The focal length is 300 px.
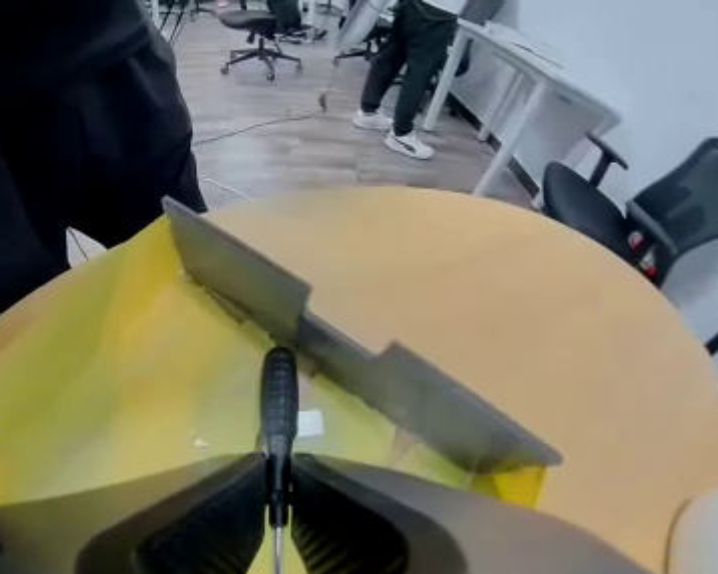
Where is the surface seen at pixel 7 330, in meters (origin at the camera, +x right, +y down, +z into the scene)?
(-0.196, 0.021, 0.098)

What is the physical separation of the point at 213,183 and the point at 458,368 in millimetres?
1388

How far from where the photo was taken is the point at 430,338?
0.175 metres

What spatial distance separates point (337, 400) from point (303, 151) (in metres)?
1.635

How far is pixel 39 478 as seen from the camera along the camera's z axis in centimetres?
7.2

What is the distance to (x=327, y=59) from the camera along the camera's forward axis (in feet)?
8.535

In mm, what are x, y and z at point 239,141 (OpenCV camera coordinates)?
(-613, -806, 1475)

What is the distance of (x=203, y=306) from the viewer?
147mm

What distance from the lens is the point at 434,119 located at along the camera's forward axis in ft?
6.684

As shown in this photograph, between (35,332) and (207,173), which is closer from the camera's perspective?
(35,332)

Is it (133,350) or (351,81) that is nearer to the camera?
(133,350)

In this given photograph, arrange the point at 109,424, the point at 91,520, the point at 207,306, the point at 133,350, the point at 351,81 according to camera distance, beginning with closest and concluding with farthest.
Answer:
the point at 91,520 → the point at 109,424 → the point at 133,350 → the point at 207,306 → the point at 351,81

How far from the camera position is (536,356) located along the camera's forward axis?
0.629ft

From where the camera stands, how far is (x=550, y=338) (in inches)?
8.07

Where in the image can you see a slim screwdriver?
(277, 416)

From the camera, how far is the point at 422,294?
0.191 m

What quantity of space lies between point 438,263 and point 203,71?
277.1 cm

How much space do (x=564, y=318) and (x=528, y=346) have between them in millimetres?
56
